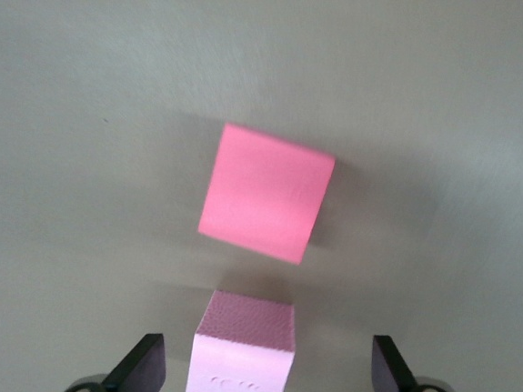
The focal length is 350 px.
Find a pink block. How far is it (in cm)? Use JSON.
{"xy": [270, 181], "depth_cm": 18.4}
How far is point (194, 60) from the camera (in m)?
0.223
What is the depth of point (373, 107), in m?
0.230
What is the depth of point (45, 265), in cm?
25.9
